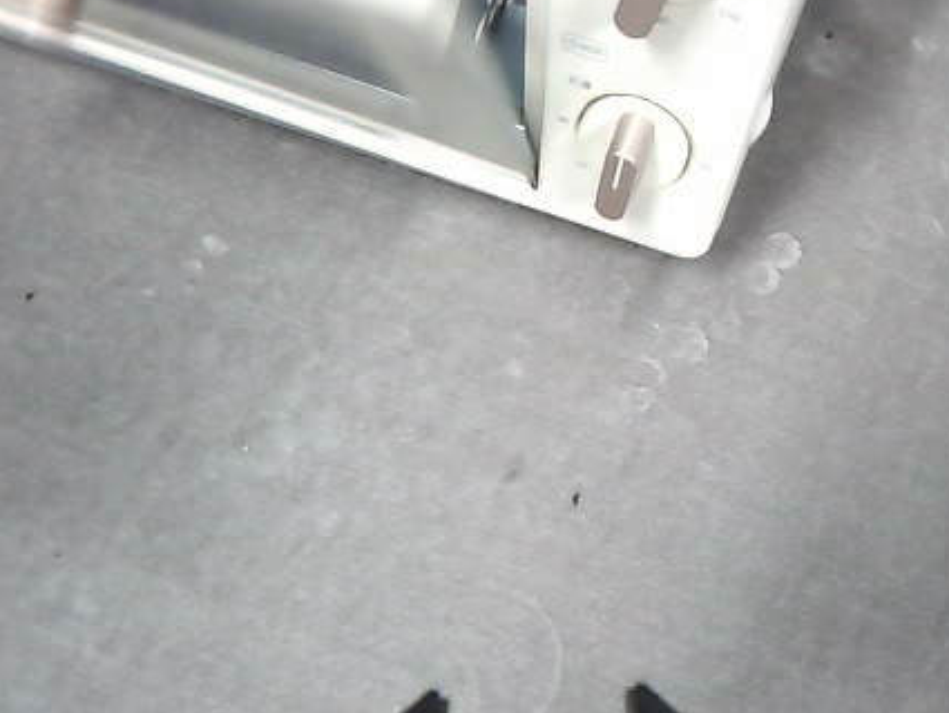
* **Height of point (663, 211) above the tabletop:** 49mm
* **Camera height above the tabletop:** 334mm
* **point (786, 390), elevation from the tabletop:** 0mm
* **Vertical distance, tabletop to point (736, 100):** 108mm
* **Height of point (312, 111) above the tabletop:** 32mm
